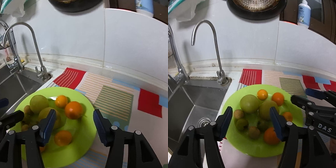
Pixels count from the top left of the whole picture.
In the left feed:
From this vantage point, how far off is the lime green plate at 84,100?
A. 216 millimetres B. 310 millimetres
A
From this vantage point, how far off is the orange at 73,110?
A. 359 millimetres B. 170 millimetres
B
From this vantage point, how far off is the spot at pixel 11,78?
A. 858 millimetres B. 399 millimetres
B
